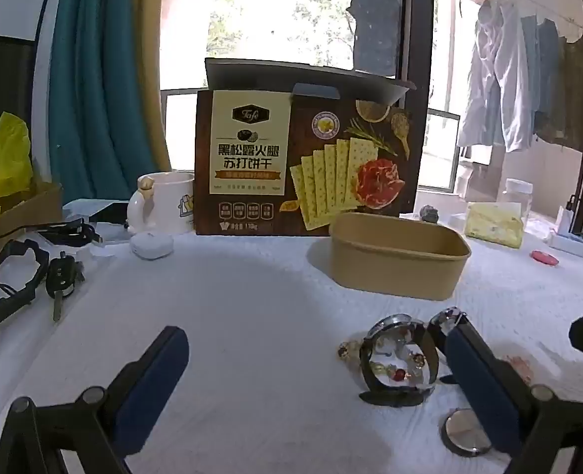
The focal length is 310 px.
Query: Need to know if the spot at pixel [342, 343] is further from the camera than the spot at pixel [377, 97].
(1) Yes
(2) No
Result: 2
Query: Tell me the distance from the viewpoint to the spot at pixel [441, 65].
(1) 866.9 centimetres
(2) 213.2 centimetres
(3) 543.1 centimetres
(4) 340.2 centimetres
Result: 2
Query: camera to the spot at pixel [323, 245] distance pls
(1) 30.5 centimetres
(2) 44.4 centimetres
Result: 2
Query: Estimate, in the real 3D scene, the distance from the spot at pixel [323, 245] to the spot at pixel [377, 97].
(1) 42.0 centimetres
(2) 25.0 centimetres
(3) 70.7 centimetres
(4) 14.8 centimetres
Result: 2
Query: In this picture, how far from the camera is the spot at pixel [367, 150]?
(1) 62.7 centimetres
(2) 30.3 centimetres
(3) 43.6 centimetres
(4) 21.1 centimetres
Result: 3
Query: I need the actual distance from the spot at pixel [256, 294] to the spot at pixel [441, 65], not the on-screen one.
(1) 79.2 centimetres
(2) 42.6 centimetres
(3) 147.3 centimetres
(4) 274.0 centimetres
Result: 4
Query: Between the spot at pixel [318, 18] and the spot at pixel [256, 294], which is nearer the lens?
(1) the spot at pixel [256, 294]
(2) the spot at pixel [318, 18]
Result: 1
